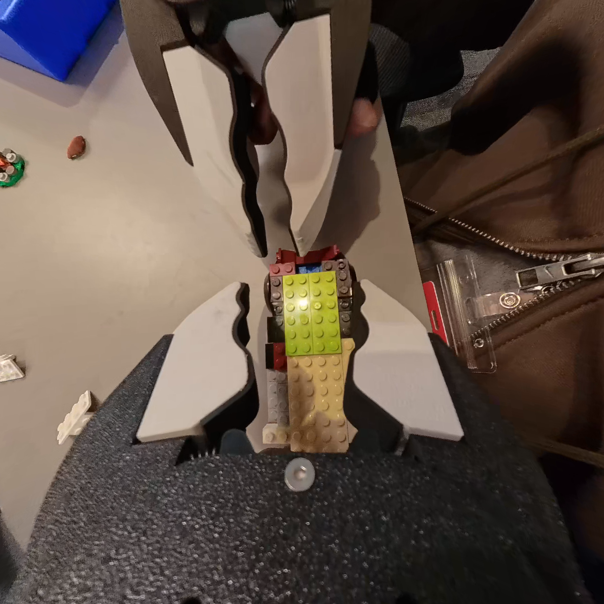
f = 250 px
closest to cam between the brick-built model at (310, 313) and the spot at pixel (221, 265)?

brick-built model at (310, 313)

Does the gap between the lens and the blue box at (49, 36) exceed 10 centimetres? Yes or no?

Yes.

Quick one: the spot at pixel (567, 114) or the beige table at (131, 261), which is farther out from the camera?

beige table at (131, 261)

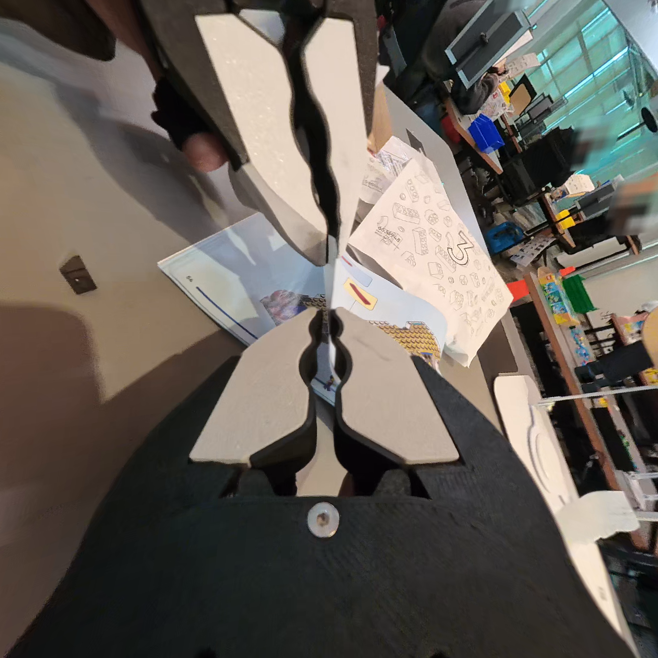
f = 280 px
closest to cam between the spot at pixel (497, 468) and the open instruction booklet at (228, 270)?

spot at pixel (497, 468)

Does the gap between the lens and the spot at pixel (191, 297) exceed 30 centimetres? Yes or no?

No.

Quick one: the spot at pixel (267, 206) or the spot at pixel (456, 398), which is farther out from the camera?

spot at pixel (267, 206)

